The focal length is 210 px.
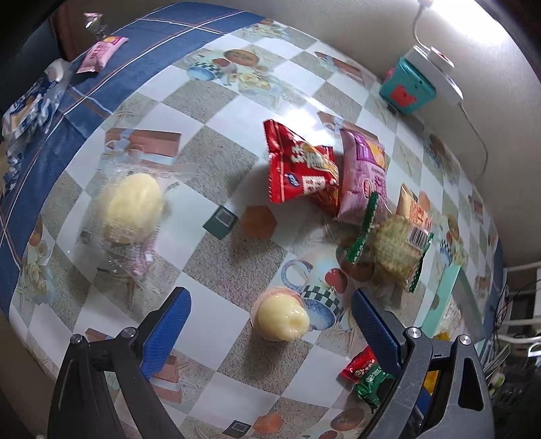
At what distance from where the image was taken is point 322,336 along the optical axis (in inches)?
6.61

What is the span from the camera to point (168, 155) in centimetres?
16.3

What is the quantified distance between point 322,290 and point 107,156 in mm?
242

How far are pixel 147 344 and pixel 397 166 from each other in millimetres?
307

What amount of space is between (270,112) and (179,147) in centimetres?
10.3

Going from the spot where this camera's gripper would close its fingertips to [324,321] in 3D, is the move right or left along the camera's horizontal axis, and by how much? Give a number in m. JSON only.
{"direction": "right", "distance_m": 0.049}

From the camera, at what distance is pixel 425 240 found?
0.482 feet

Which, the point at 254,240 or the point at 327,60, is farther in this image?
the point at 327,60

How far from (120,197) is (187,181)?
64 millimetres

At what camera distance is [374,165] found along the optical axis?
0.172 metres

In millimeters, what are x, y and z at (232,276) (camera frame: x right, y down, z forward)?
(-30, 35, 160)

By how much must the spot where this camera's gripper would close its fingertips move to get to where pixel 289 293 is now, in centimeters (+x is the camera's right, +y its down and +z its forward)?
(1.7, 1.7, 3.7)

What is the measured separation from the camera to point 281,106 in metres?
0.202

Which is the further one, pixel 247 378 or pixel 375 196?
pixel 375 196

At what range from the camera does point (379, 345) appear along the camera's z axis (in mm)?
73

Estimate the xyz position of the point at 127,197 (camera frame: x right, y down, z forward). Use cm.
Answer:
(-9.3, -2.3, 11.3)

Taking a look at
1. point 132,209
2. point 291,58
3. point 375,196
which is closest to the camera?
point 132,209

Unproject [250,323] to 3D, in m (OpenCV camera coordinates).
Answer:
(-0.015, 0.073, 0.156)

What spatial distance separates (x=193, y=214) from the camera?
0.526ft

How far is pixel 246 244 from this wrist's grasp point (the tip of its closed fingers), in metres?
0.047

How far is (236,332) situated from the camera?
0.497 feet

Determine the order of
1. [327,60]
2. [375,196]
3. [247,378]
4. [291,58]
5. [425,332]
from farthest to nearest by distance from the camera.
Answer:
[327,60] > [291,58] > [425,332] > [375,196] > [247,378]

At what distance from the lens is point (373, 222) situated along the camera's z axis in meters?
0.175

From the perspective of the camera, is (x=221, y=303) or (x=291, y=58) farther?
(x=291, y=58)

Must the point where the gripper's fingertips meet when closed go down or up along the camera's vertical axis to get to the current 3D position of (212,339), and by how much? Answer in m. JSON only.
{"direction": "down", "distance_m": 0.051}

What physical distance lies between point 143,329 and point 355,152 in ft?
0.684

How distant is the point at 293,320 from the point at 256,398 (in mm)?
95
